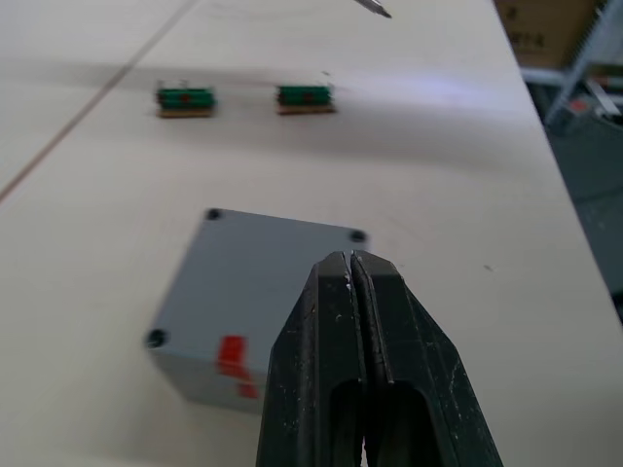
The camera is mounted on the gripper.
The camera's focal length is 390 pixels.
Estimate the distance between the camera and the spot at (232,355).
132 mm.
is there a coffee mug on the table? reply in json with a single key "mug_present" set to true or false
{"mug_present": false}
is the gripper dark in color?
yes, it's black
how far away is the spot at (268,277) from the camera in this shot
154 mm.
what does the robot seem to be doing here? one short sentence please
it seems to be working with a grey box and small green parts on a table, though the exact task isn't clear.
